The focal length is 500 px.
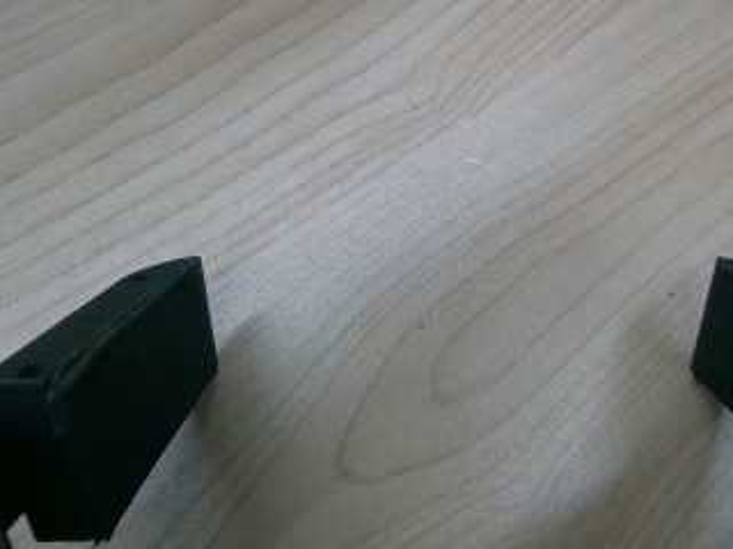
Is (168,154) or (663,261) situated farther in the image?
(168,154)

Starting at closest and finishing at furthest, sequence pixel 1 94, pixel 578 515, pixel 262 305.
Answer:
pixel 578 515 → pixel 262 305 → pixel 1 94

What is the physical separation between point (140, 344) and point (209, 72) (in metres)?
0.083

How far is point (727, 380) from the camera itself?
0.237 ft

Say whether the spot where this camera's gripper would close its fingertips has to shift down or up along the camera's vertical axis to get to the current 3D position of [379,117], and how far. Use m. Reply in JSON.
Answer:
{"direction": "up", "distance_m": 0.039}

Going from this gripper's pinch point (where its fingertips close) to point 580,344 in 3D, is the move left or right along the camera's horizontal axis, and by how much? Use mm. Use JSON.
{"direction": "right", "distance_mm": 20}

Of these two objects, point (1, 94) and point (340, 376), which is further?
point (1, 94)

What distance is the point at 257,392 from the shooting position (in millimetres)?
92

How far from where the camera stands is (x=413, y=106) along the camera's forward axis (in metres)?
0.117

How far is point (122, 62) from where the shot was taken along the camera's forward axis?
0.425 feet

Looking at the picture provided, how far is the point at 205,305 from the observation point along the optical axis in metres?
0.083

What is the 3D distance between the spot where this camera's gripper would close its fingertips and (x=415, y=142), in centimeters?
3.3

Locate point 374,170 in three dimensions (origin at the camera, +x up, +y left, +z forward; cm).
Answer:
(2.3, -0.2, 11.0)

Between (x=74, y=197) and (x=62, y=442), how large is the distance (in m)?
0.072

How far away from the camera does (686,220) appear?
99mm

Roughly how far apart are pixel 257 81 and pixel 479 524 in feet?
0.355

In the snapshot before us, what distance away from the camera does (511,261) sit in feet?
0.322

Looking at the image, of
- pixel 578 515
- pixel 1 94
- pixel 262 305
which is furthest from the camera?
pixel 1 94

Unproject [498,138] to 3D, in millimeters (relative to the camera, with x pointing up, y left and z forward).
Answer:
(31, -30, 111)

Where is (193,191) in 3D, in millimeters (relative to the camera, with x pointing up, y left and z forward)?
(18, 37, 112)

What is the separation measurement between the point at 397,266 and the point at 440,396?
0.089ft

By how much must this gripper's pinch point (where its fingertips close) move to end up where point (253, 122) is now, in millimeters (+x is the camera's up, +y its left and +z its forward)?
(38, 46, 8)

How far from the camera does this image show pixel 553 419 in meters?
0.085

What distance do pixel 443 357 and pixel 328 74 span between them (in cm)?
7.6

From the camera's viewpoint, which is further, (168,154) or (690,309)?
(168,154)

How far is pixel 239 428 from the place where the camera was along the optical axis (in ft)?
0.294

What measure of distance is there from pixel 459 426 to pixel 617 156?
0.229ft
